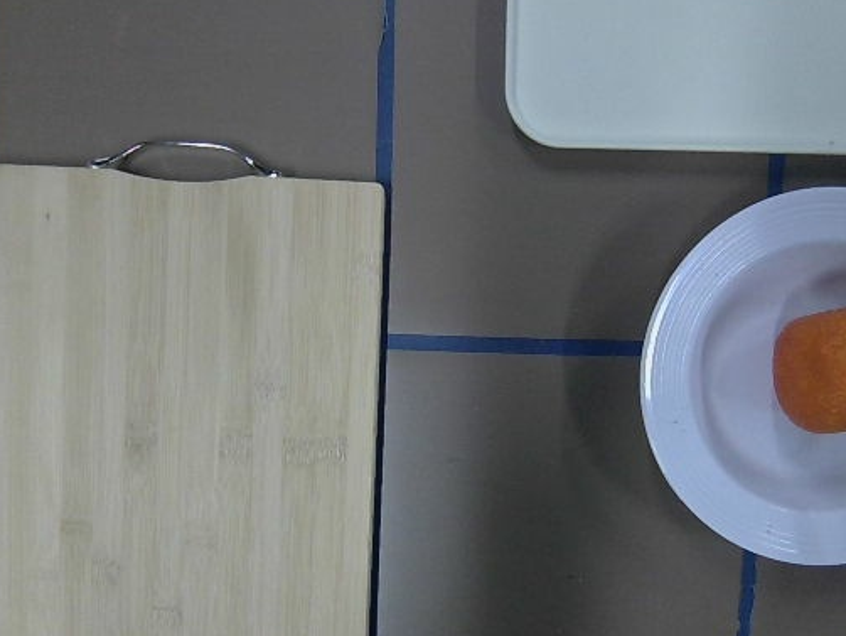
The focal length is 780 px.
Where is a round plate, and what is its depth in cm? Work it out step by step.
Pixel: (797, 496)
Endpoints: (824, 188), (824, 564)
Size in the image = 564 − 188 = 376 px
Physical size ≈ 22.3 cm
Depth = focal length × physical size ÷ size in the image = 780 × 22.3 ÷ 376 = 46.3 cm
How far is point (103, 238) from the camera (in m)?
0.457
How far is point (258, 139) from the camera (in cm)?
47.1
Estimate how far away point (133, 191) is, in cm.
45.5
